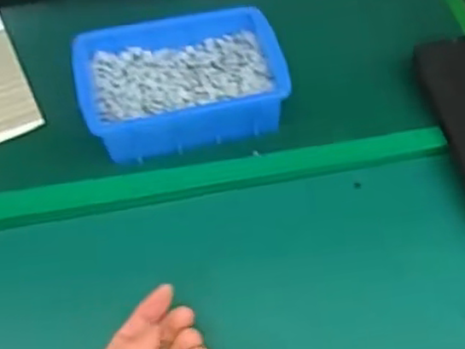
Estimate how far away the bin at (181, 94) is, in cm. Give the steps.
Endpoints: (78, 104), (286, 61)
Actual span ≈ 16.8 cm
Span in the image = √((286 − 78)² + (104 − 61)²) = 212 px
Focal length ≈ 650 px
Depth = focal length × actual span / span in the image = 650 × 16.8 / 212 = 51.5 cm
